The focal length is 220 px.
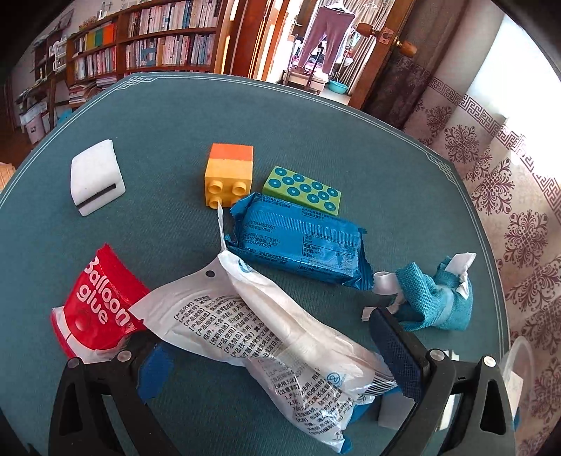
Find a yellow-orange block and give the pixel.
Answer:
(230, 175)

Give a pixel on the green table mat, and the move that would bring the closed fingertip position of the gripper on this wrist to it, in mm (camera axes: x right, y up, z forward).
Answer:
[157, 122], offset (-148, 182, 65)

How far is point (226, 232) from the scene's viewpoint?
0.15 m

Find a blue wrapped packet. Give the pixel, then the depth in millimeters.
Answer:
(298, 241), 130 millimeters

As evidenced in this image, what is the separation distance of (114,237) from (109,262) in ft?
0.14

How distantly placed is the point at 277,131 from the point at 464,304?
257mm

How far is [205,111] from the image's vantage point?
0.729 feet

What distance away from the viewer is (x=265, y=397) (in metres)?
0.10

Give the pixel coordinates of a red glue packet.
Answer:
[98,305]

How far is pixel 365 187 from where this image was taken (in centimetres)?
21.1

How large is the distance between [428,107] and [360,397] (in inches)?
34.04

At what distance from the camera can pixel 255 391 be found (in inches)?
3.97

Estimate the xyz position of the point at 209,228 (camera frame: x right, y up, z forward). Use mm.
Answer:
(-51, 12, 144)

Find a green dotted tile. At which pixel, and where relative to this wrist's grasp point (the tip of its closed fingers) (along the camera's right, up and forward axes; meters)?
(303, 191), offset (0.016, 0.077, 0.032)

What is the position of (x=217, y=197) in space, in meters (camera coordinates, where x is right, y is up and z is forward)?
(-0.045, 0.034, 0.144)

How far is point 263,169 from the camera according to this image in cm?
18.7

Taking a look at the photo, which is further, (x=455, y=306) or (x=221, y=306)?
(x=455, y=306)

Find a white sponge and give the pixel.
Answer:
(96, 177)

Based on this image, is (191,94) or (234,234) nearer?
(234,234)

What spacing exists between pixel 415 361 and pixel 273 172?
0.16 metres

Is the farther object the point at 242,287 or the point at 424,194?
the point at 424,194

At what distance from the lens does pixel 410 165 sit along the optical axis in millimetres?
277

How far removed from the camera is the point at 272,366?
0.08 meters
